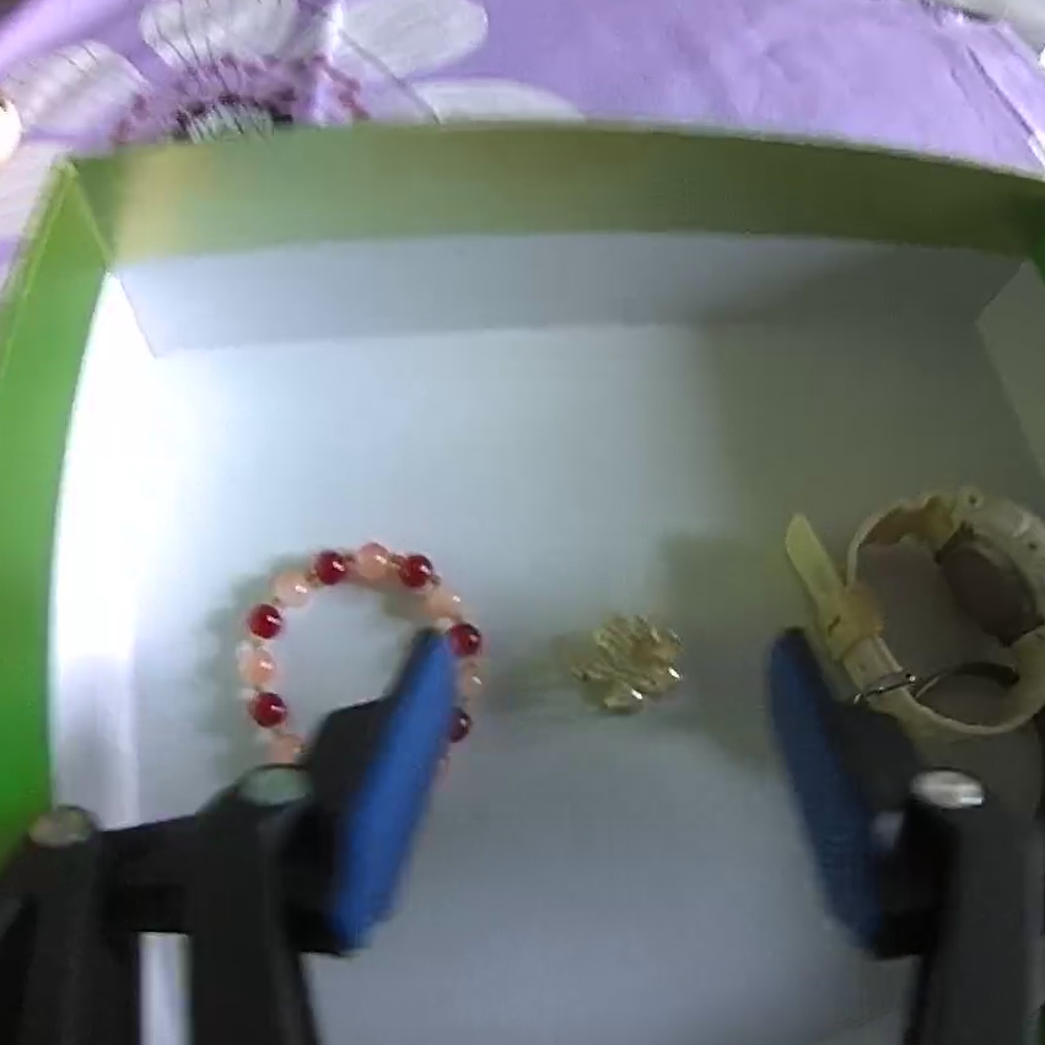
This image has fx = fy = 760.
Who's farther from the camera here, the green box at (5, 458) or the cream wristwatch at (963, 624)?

The cream wristwatch

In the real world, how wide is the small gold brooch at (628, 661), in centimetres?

Approximately 2.4 centimetres

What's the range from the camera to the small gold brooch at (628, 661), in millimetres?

Approximately 159 millimetres

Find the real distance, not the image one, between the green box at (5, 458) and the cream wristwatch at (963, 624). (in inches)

Approximately 9.0 inches

